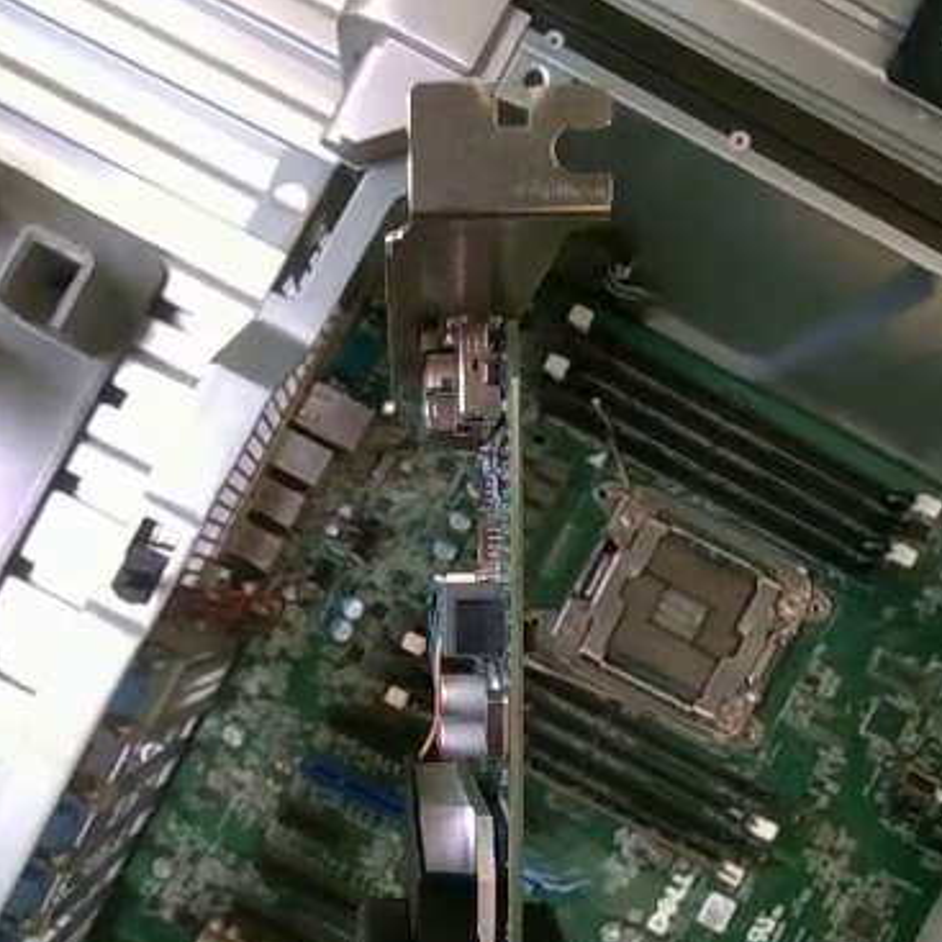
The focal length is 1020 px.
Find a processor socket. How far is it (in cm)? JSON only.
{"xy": [678, 622], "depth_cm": 38.7}
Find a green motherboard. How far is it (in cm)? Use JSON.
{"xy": [748, 873], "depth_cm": 39.0}
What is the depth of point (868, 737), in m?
0.39
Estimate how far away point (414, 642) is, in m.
0.37
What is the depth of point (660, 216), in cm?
29.7
